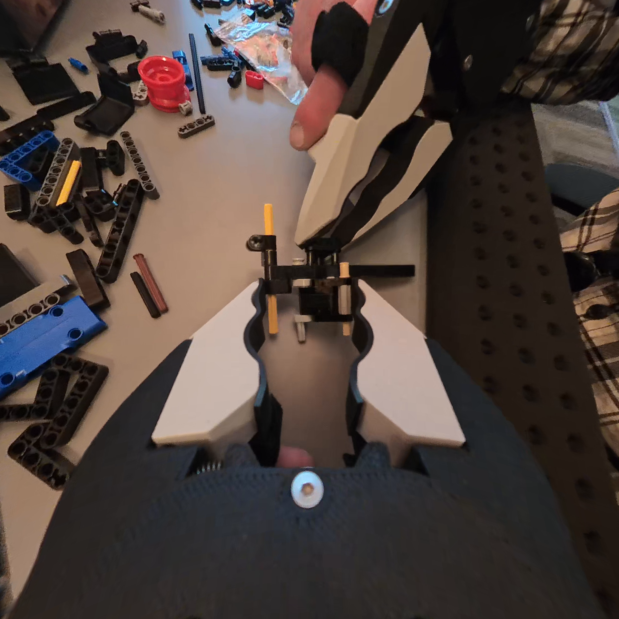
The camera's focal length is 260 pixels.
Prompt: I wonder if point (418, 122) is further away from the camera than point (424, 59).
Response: yes

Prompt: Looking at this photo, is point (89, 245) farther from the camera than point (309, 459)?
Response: yes

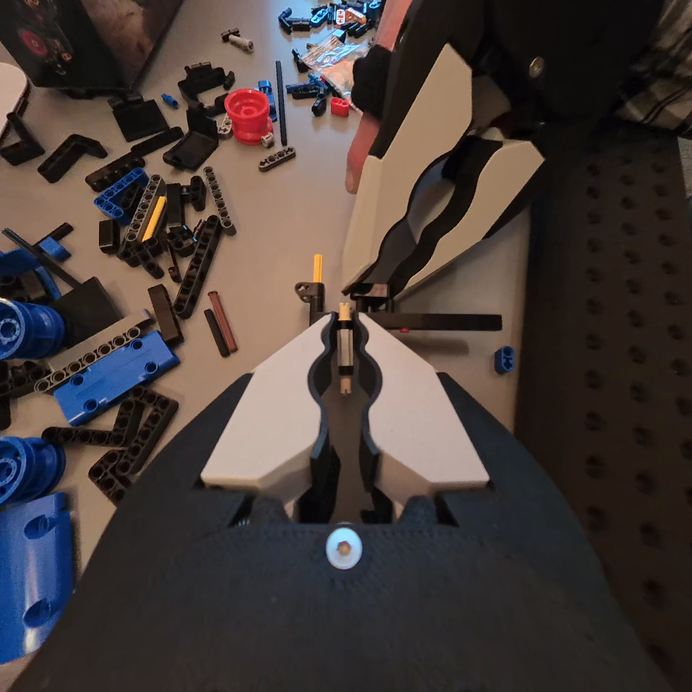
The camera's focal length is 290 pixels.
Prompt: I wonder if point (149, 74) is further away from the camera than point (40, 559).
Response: yes

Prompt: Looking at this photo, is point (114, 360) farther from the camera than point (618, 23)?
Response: yes

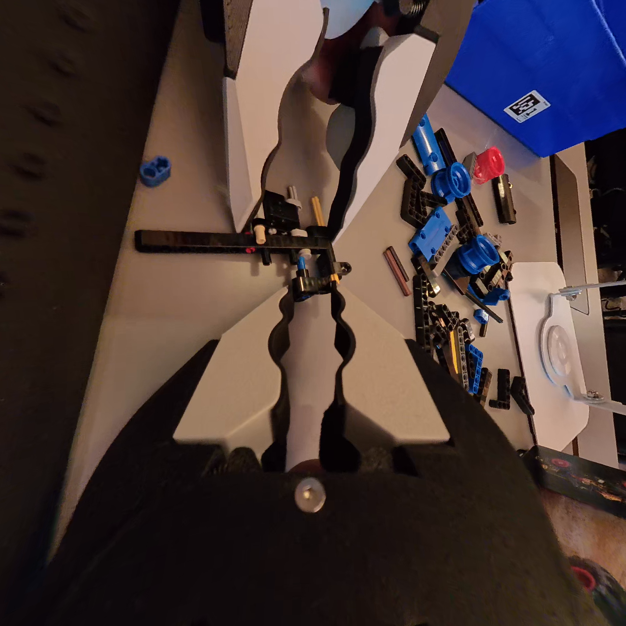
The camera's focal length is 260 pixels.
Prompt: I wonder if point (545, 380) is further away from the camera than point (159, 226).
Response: yes

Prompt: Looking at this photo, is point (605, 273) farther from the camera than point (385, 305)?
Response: yes

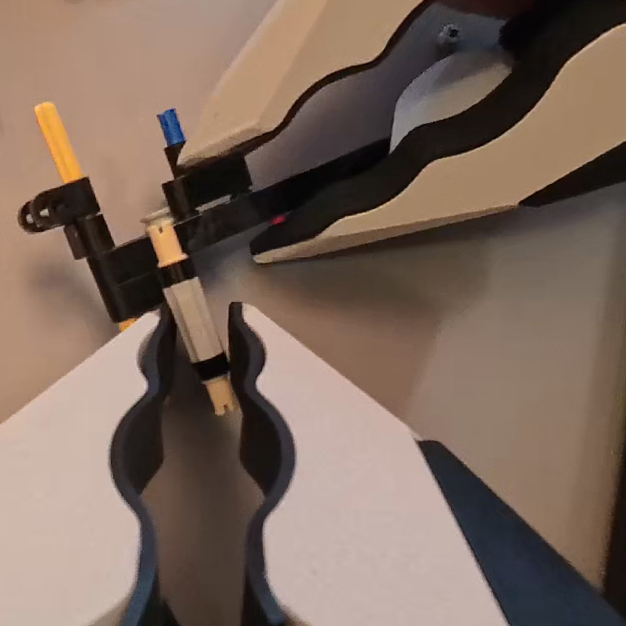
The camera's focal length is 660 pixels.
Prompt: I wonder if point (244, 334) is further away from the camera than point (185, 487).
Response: no

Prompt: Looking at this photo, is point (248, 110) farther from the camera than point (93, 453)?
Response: yes

